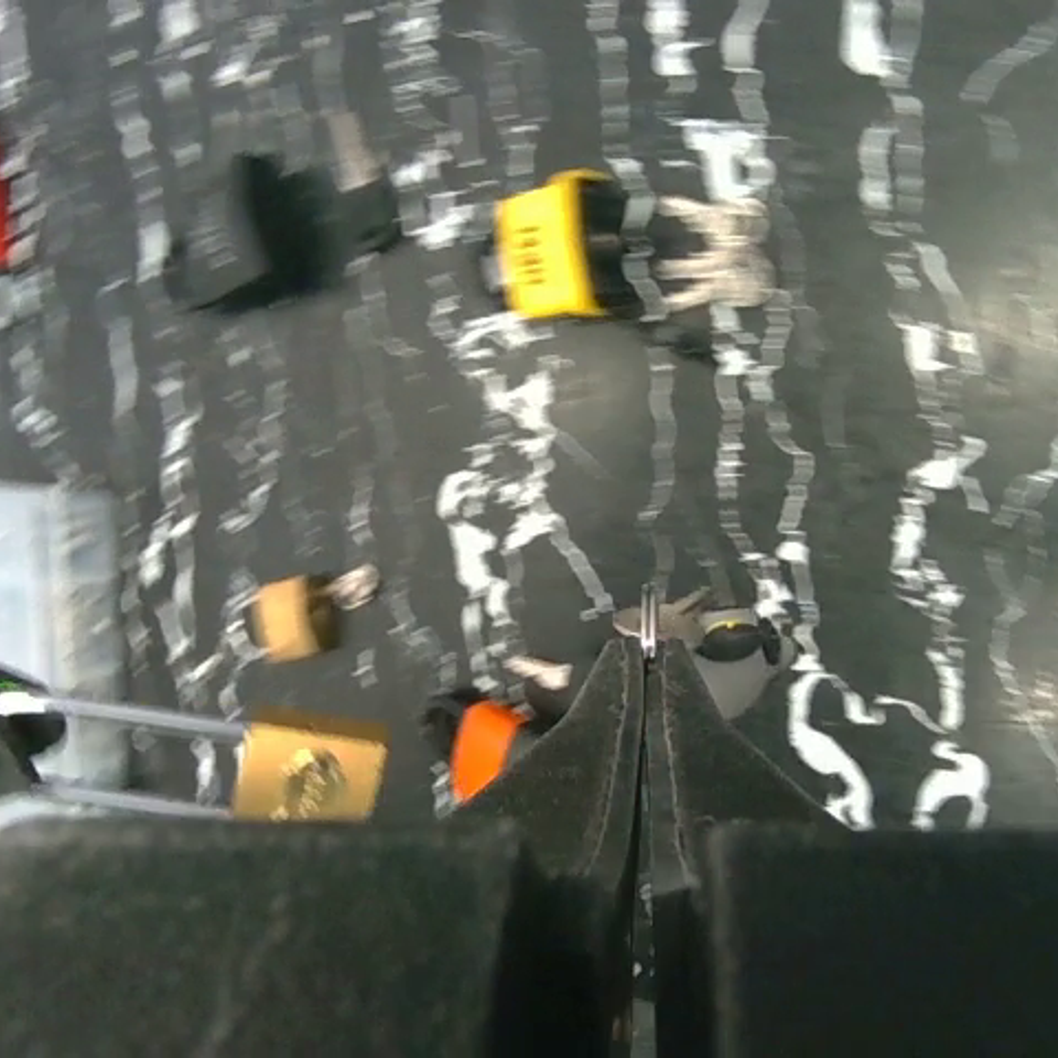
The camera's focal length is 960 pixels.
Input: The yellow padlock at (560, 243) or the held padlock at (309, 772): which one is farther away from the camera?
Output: the yellow padlock
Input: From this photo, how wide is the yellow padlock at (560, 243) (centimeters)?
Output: 4.8 cm
